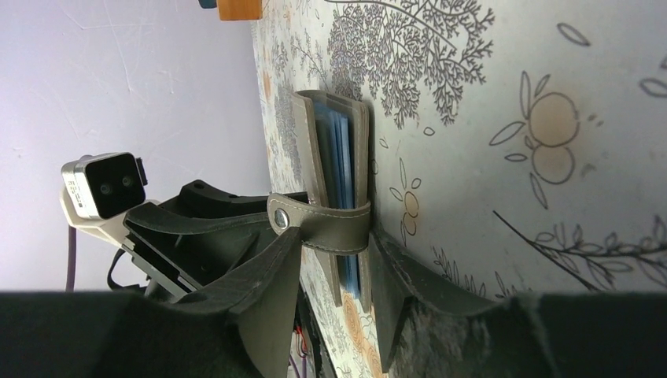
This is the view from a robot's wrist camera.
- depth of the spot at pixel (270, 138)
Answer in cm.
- 52.4 cm.
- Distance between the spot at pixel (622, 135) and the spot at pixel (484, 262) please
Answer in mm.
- 44 mm.
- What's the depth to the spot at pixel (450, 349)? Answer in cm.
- 5.1 cm.
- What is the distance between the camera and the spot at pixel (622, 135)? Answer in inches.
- 2.0 in.
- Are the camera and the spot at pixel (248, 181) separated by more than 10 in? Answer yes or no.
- Yes.
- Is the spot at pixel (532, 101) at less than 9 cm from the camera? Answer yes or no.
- Yes.
